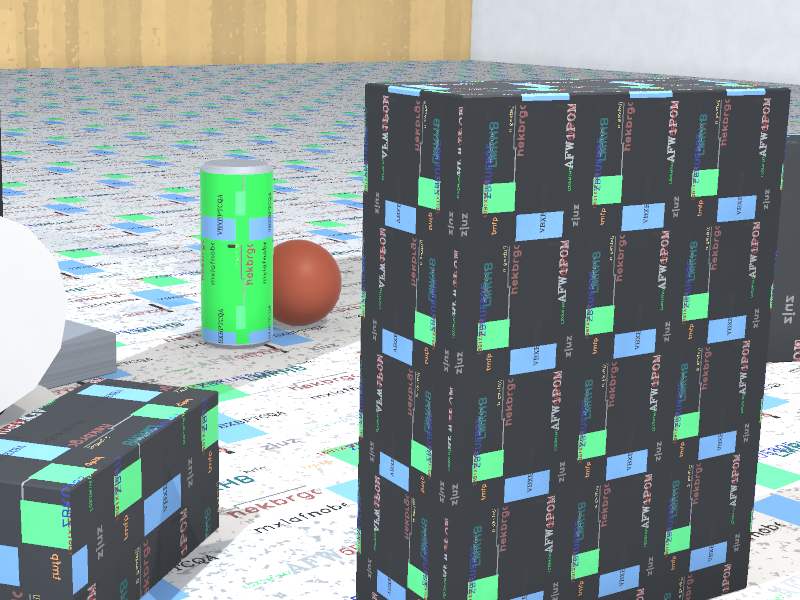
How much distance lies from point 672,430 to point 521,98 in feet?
0.53

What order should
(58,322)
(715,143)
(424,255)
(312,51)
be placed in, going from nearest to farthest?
1. (424,255)
2. (715,143)
3. (58,322)
4. (312,51)

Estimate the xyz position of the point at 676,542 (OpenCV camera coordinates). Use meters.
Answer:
(0.118, 0.103, 0.568)

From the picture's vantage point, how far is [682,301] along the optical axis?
1.775ft

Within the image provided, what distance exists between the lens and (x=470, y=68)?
480.8 cm

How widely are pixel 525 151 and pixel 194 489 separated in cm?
24.2

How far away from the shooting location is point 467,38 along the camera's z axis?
5404 mm

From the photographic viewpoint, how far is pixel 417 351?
505mm

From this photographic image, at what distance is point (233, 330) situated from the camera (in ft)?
3.18

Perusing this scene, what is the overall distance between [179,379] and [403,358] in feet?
1.36

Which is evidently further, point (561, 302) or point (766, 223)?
point (766, 223)

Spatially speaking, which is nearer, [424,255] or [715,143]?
[424,255]

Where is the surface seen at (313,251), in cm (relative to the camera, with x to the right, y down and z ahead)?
(-6.6, -3.7, 102.6)

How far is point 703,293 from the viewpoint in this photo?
1.793ft

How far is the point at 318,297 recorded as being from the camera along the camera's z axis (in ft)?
3.34

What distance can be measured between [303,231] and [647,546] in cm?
94.5

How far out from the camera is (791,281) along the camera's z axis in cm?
96.6
